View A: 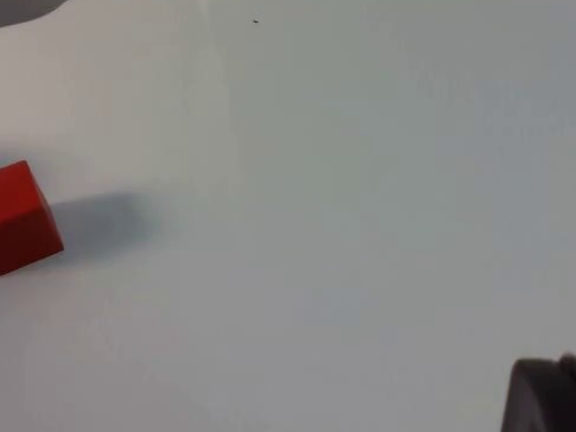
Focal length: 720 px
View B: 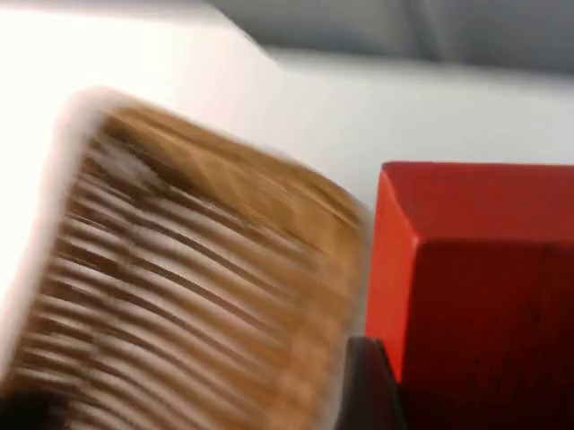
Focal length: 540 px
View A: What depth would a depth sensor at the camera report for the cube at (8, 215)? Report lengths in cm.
Approx. 47.9 cm
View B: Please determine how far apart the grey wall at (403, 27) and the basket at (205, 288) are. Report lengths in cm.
Approx. 24.8 cm
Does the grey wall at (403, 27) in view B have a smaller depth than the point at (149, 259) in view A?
Yes
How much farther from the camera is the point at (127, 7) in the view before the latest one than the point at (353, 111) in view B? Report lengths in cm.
30.1 cm
